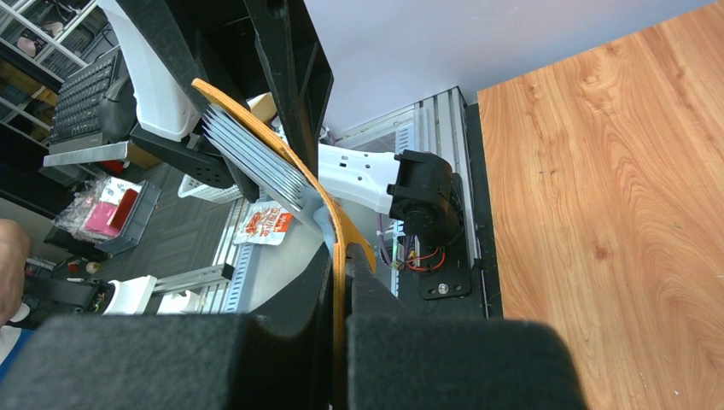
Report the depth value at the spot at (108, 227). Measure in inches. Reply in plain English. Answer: The camera sees the spot at (108, 227) at a depth of 122.2 in.
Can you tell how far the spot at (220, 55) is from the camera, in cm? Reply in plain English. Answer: Relative to the camera, the spot at (220, 55) sits at a depth of 19.7 cm.
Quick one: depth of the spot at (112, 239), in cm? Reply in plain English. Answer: Along the camera's viewing axis, the spot at (112, 239) is 316.6 cm out.
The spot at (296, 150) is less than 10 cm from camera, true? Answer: no
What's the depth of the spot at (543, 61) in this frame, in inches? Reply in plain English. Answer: The estimated depth of the spot at (543, 61) from the camera is 24.9 in.
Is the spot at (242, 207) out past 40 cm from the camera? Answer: yes
